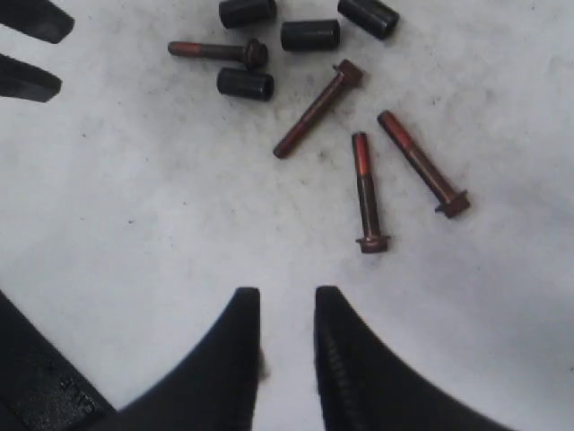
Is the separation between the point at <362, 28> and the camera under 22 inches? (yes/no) yes
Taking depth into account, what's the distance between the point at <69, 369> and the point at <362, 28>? 12.8 inches
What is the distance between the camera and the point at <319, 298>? 4.2 inches
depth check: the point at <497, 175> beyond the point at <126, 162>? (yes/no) no
